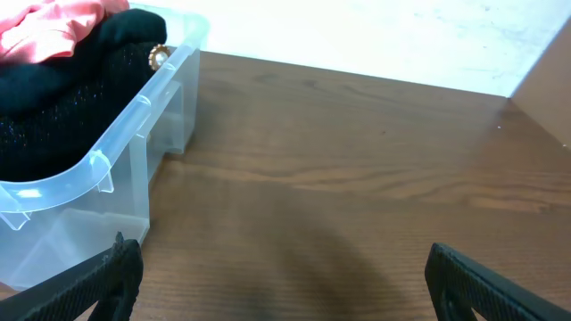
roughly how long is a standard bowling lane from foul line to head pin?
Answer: about 18 metres (60 feet)
Depth reading at the container at x=89, y=214? Use a full sentence.
Answer: The distance from the camera to the container at x=89, y=214 comes out to 19 centimeters.
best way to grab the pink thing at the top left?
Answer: pinch a loose fold, lift slowly
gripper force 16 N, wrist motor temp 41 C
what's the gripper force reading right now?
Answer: The gripper force is 16 N.
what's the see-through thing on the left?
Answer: a clear plastic bin
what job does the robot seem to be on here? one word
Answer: laundry
